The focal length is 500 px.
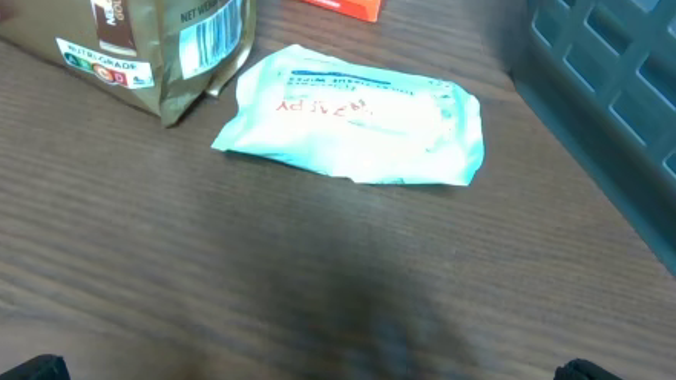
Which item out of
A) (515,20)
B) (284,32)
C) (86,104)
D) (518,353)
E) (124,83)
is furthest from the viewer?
(515,20)

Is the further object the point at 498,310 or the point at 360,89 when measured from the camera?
the point at 360,89

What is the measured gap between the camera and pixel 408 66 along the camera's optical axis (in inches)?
12.30

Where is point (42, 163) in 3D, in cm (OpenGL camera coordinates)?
(-14.1, 1.3, -22.9)

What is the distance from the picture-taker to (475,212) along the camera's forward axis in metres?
0.25

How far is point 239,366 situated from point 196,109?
14.0cm

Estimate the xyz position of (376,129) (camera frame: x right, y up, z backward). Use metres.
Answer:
(0.018, 0.028, -0.237)

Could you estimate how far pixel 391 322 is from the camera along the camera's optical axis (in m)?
0.21

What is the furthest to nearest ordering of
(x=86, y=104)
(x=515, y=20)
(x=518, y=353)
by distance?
(x=515, y=20) > (x=86, y=104) > (x=518, y=353)

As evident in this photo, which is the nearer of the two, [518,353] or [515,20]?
[518,353]

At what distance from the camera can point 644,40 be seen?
219 mm

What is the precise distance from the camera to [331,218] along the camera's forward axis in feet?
0.78

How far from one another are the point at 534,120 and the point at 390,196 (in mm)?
112

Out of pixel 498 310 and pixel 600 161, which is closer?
pixel 498 310

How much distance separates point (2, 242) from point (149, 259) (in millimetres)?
63

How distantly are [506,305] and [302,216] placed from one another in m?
0.10

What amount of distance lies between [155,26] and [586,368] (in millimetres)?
197

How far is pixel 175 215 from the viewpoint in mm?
224

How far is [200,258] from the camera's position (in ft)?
0.70

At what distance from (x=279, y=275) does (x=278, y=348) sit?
33mm

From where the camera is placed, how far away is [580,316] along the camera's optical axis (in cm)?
22.5

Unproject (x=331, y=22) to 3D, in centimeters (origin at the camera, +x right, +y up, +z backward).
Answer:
(-0.5, 10.9, -32.8)

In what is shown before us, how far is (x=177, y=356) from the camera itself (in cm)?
18.7
